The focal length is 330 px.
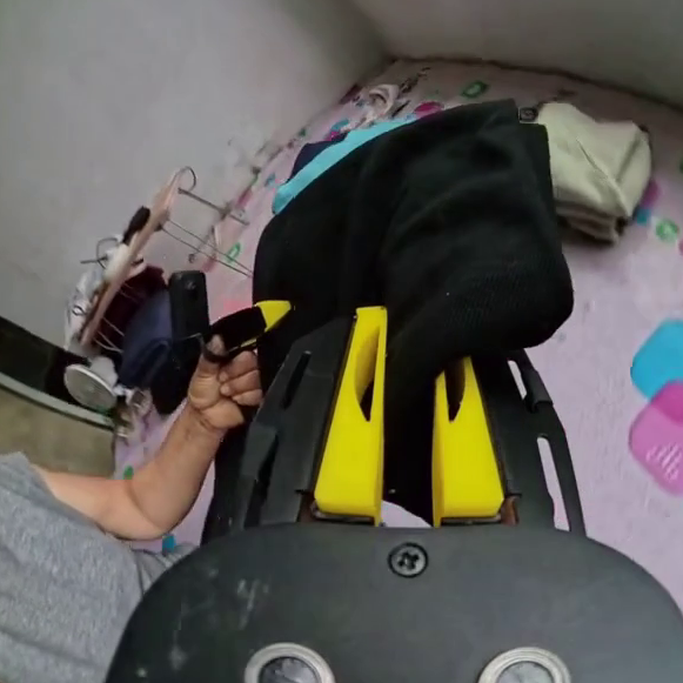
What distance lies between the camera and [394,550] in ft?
0.161

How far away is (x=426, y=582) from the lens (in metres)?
0.044

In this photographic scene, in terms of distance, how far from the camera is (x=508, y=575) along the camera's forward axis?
41 millimetres

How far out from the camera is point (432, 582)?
0.043 m

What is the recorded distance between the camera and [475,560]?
0.045 metres

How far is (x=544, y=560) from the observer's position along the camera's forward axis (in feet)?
0.137
